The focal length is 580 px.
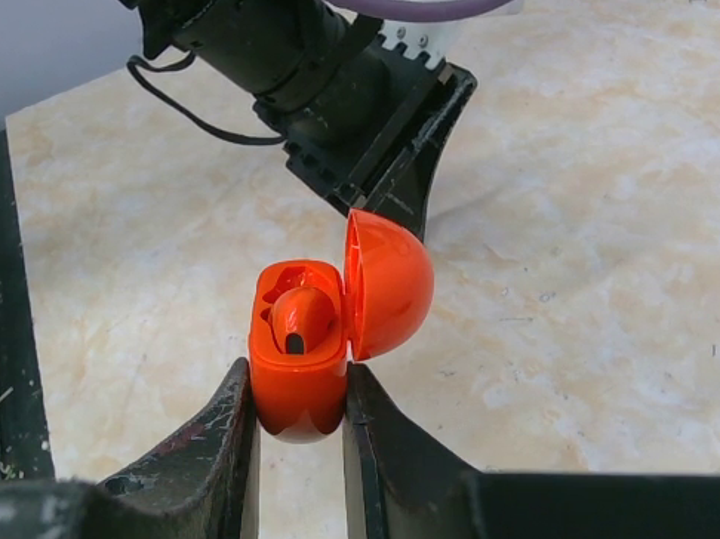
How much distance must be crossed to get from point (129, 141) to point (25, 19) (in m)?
0.218

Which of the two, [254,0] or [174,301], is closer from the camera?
[254,0]

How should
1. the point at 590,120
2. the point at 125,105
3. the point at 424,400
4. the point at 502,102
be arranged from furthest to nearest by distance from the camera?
the point at 125,105, the point at 502,102, the point at 590,120, the point at 424,400

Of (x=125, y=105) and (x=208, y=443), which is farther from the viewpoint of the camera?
(x=125, y=105)

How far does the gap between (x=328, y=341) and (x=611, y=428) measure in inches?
9.44

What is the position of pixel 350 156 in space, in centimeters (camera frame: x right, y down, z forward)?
(-0.5, -5.9, 30.7)

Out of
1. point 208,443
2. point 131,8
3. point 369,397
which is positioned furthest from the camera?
point 131,8

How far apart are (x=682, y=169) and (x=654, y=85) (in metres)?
0.102

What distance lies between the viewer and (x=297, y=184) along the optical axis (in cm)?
46.4

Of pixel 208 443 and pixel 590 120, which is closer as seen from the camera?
pixel 208 443

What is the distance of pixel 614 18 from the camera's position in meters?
0.554

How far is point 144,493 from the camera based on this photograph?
0.221 ft

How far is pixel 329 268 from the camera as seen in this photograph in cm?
13.5

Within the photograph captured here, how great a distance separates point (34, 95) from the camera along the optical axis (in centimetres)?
66.3

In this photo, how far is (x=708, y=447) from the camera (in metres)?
0.288

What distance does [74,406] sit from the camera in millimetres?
355

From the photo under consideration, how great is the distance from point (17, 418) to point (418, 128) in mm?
316

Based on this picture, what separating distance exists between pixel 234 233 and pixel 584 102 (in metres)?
0.297

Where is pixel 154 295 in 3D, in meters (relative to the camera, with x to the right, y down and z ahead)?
(-0.147, 0.019, 0.407)

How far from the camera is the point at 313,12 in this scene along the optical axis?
0.260m

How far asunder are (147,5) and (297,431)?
20.1cm

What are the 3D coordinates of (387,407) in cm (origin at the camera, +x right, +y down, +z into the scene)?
(0.5, 2.6, 11.0)

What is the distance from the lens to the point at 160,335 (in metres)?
0.383
